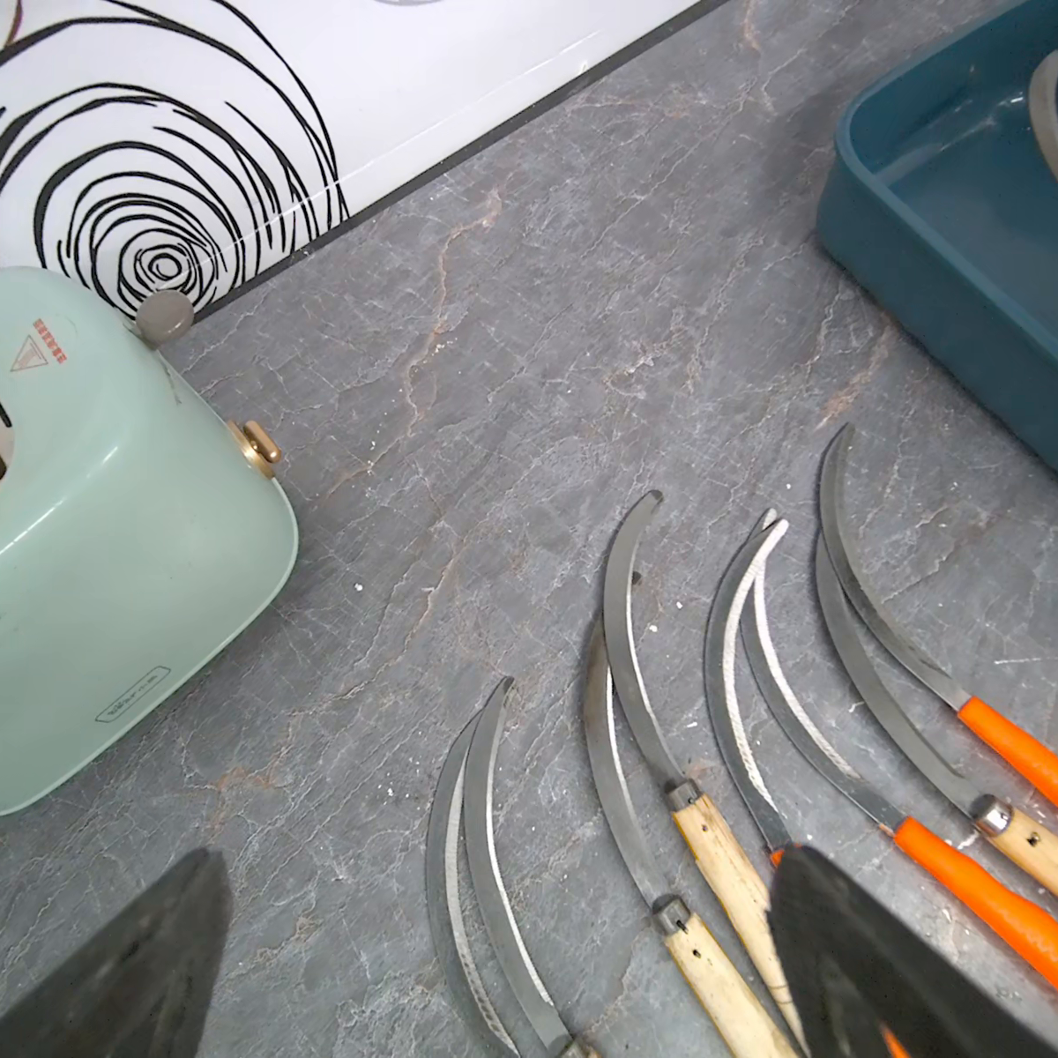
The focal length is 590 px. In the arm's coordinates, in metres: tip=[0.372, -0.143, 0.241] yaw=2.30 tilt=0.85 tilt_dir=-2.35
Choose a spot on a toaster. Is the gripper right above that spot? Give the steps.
Toaster: at (23, 597)
Going straight down, the gripper lands at: (527, 810)
Error right in the image ≈ -0.183 m
Error up in the image ≈ 0.073 m
Image right, in the arm's axes = (cos(yaw), sin(yaw)) = (cos(2.30), sin(2.30)) = (-0.666, 0.746)
Image up, in the arm's axes = (-sin(yaw), cos(yaw)) = (-0.746, -0.666)
Move = error right * image right + error up * image up = -0.183 * (-0.666, 0.746) + 0.073 * (-0.746, -0.666) = (0.067, -0.185) m
Target = tip + move = (0.372, -0.143) + (0.067, -0.185) = (0.439, -0.328) m
Distance to move = sqrt(0.067^2 + (-0.185)^2) = 0.197 m
Lined up (within 0.02 m)? 0.197 >= 0.02, so no
